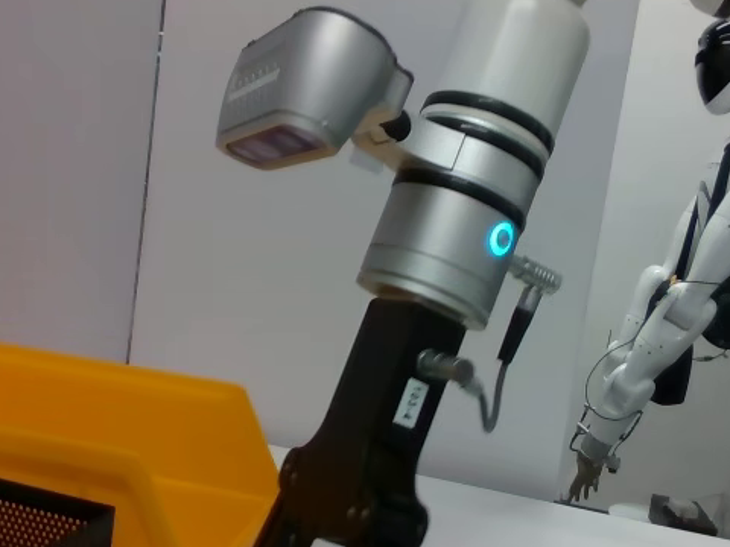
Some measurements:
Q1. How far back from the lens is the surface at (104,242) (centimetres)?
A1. Its depth is about 80.6cm.

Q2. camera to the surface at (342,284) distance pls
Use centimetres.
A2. Estimated at 82.7cm.

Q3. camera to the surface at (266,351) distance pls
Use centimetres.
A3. It's about 84.4cm away.

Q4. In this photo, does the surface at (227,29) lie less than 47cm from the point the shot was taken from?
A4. No.

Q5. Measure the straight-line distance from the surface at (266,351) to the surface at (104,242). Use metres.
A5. roughly 0.170m

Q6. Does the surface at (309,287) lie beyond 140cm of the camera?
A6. No.

